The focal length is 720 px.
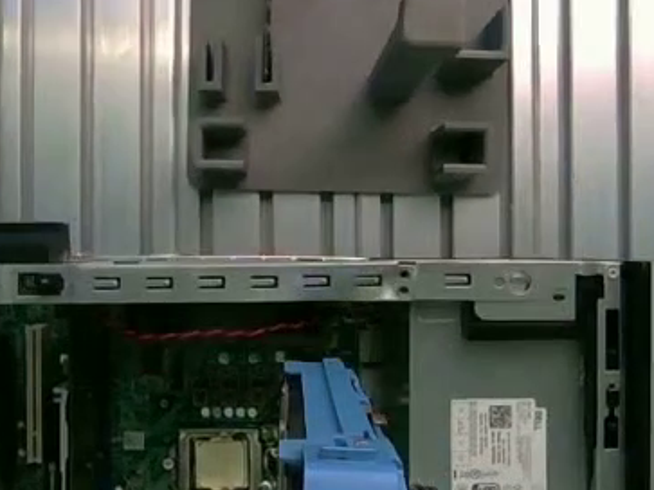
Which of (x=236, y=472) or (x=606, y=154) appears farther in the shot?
(x=606, y=154)

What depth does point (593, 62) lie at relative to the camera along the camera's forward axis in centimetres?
48.4

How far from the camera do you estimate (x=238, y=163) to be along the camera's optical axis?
1.398 feet

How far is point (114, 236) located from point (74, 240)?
0.085 feet

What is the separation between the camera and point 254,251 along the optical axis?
46.7 cm

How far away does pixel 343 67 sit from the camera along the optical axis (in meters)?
0.47

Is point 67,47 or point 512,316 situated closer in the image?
point 512,316

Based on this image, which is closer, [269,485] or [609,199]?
[269,485]

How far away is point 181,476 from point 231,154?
206 millimetres

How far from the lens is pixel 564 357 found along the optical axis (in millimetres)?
320

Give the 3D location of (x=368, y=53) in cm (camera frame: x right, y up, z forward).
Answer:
(2.6, 12.4, 46.8)

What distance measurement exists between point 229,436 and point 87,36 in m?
0.28

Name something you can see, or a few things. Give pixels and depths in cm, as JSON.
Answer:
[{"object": "motherboard", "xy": [202, 426], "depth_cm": 44.8}, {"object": "grey power-supply box", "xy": [499, 481], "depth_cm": 31.8}]

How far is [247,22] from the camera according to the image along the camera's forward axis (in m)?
0.46

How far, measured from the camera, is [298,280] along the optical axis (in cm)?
30.0

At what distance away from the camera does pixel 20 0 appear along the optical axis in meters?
0.46

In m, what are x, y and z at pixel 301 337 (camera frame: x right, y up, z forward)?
(-0.016, -0.059, 0.453)

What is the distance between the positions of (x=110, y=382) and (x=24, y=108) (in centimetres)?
18.8
